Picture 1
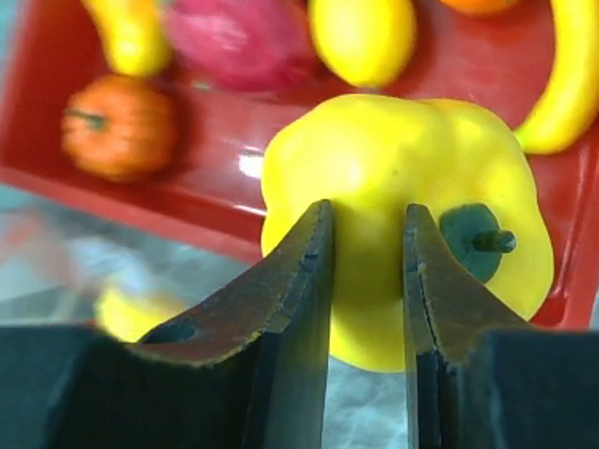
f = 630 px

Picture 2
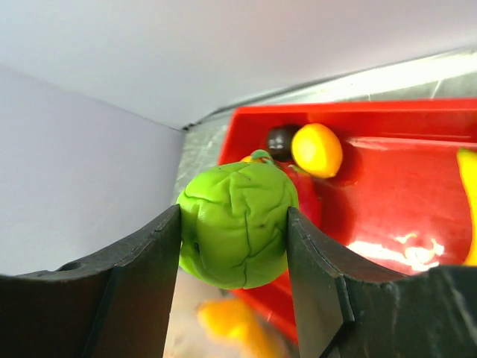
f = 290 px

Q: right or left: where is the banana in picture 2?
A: right
